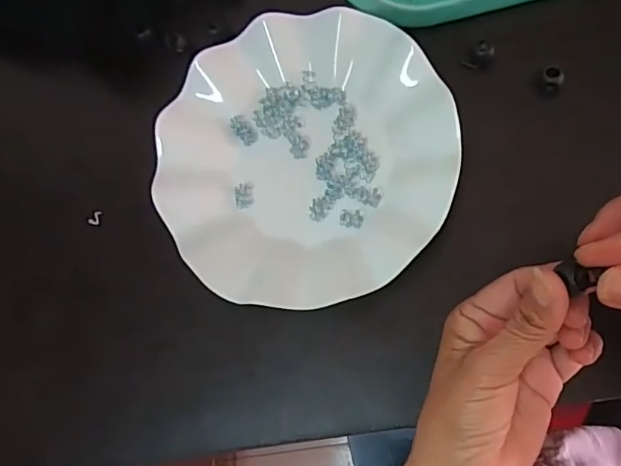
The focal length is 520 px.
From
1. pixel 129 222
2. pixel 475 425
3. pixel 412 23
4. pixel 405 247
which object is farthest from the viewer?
pixel 129 222

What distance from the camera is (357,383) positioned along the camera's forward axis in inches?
12.23

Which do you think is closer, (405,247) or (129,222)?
(405,247)

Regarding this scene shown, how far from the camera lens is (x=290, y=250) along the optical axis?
328 mm

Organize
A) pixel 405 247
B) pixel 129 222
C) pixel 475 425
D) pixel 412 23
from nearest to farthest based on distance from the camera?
pixel 475 425 → pixel 405 247 → pixel 412 23 → pixel 129 222

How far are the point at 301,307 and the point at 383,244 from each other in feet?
0.202

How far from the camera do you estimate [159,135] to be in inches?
13.93

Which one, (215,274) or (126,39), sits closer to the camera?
(215,274)

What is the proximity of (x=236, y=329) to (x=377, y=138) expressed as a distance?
151mm

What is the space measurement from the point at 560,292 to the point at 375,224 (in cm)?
13.6

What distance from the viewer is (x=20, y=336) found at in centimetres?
37.3

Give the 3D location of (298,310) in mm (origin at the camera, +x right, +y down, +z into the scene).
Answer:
(-6, 46, 306)

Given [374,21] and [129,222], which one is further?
[129,222]

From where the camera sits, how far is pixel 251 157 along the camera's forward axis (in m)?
0.355

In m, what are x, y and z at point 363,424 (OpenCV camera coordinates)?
(0.031, 0.115, 0.301)

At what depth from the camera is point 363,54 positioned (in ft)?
1.125

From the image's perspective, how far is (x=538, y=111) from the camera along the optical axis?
0.319 m

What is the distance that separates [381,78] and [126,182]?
0.190 m

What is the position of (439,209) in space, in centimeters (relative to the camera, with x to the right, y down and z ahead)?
(7.7, -1.4, 30.2)

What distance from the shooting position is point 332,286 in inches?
12.13

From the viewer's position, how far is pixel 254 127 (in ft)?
1.172

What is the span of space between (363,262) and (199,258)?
3.93 inches

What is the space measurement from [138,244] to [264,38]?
0.516 ft
